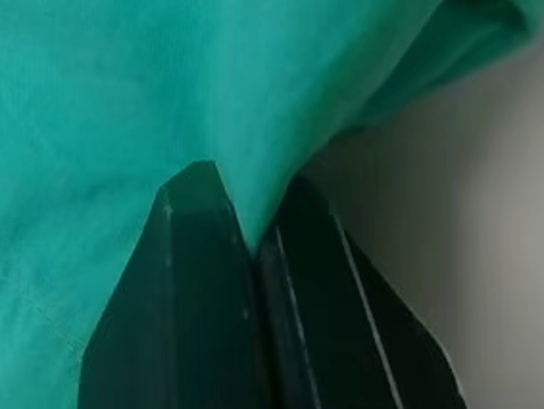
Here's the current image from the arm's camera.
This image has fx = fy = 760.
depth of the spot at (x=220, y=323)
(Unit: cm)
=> 6.5 centimetres
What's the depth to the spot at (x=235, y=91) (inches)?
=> 3.0 inches
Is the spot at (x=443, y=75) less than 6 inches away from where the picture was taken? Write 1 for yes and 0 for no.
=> 1
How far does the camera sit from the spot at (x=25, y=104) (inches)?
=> 4.0 inches
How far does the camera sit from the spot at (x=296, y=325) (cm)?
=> 6.6 centimetres
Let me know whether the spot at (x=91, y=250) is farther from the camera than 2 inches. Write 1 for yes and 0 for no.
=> 1
